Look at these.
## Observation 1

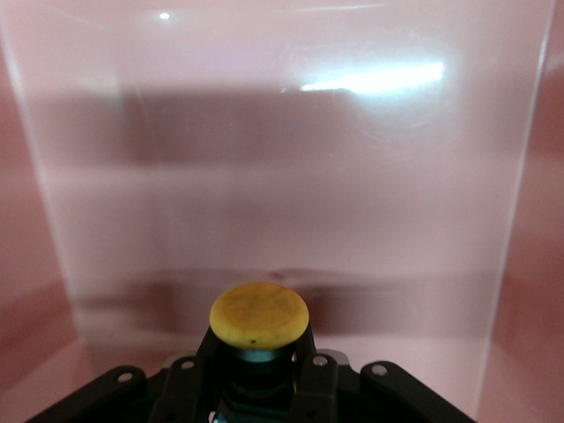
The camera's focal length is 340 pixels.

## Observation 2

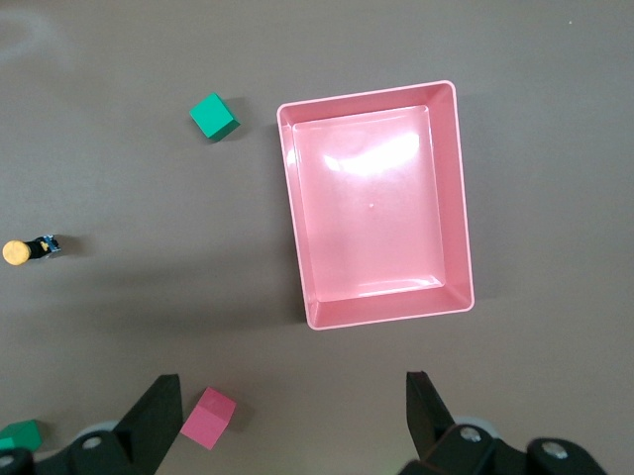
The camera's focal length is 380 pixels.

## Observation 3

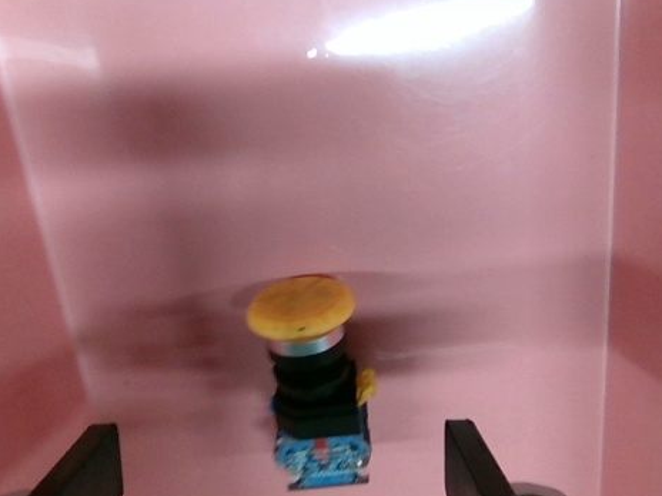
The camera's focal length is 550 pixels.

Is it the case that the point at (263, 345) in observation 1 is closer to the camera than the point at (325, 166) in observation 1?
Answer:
yes
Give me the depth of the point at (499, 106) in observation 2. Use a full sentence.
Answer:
Looking through the camera, the point at (499, 106) in observation 2 is about 60cm away.
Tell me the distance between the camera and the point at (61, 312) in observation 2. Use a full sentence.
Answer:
The distance between the camera and the point at (61, 312) in observation 2 comes out to 67cm.
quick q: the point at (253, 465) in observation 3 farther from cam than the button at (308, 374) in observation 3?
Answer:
yes
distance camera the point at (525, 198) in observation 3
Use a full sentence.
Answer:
The distance between the lens and the point at (525, 198) in observation 3 is 20cm.
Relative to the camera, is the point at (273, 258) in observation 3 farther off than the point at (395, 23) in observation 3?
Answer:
yes
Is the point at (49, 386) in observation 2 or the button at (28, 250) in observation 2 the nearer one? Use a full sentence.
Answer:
When the point at (49, 386) in observation 2 and the button at (28, 250) in observation 2 are compared by distance to the camera, the closer is the button at (28, 250) in observation 2.
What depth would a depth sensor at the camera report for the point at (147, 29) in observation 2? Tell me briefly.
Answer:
The depth of the point at (147, 29) in observation 2 is 60cm.
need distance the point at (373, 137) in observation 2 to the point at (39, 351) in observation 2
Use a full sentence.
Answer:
A string stretched from the point at (373, 137) in observation 2 to the point at (39, 351) in observation 2 would measure 70cm.
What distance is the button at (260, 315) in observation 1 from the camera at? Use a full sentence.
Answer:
The camera sees the button at (260, 315) in observation 1 at a depth of 13cm.
